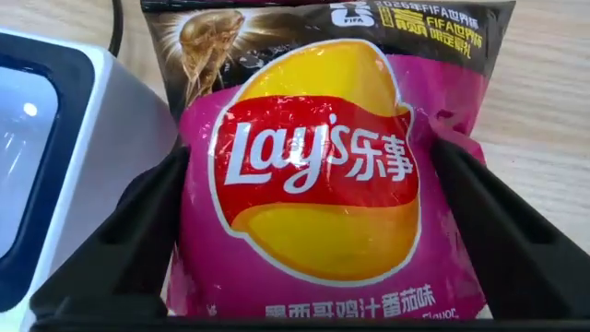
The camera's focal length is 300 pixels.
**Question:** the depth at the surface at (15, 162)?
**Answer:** ~11.9 centimeters.

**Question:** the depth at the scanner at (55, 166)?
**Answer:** ~11.3 centimeters.

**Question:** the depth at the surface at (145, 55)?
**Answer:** ~20.2 centimeters.

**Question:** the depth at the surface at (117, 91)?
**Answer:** ~12.3 centimeters.

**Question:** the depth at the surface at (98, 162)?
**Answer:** ~12.1 centimeters.

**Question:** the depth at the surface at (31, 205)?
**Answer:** ~11.1 centimeters.

